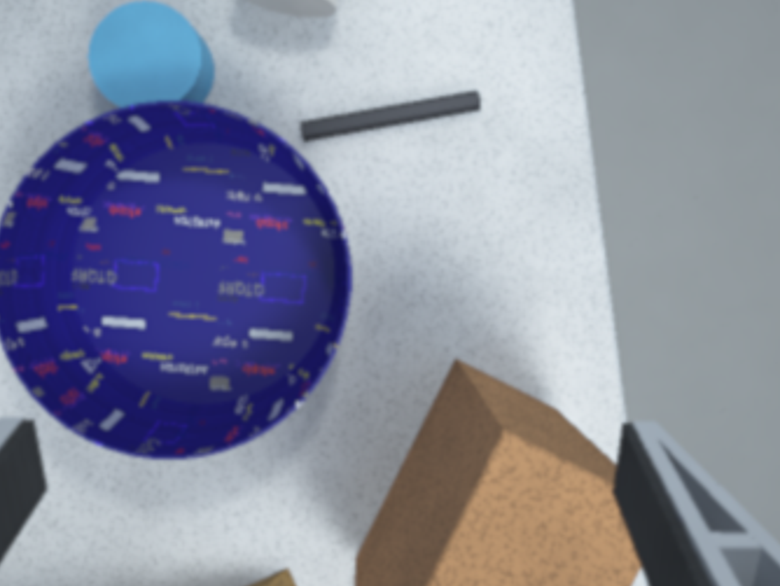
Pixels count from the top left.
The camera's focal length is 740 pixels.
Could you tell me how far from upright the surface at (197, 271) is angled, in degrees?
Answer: 90
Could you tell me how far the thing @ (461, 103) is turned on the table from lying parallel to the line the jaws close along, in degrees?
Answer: 11
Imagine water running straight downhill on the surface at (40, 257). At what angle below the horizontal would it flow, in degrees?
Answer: 79
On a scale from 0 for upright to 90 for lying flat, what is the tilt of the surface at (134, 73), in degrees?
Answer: 90
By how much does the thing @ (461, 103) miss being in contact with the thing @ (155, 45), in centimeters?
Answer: 4.1
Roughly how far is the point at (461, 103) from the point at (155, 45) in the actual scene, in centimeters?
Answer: 12.8
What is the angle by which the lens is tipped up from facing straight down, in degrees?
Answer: 4
